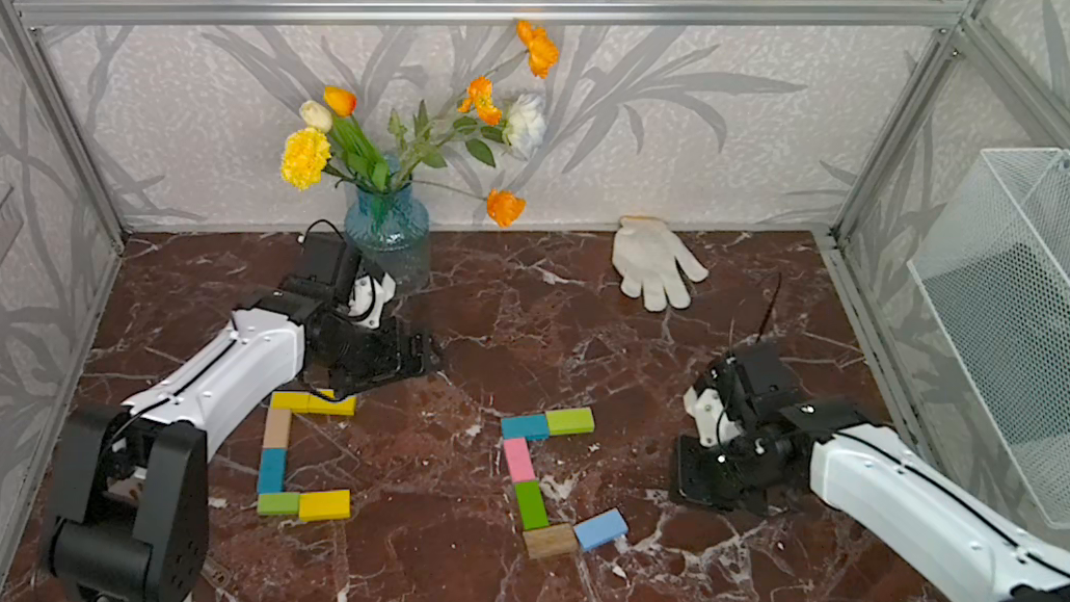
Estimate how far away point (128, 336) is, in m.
1.108
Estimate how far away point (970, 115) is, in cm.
99.1
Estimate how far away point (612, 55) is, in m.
1.044
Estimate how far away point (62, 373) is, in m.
1.118
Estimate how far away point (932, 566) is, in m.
0.511
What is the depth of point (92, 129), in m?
1.116
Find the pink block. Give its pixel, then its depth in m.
(520, 464), 0.963 m
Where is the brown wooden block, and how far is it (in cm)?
(553, 541), 89.5 cm
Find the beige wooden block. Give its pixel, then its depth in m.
(275, 437), 0.992 m
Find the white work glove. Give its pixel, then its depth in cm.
(646, 256), 119.6 cm
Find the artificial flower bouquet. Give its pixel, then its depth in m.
(335, 145), 1.021 m
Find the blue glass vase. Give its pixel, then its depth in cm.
(385, 233), 106.7 cm
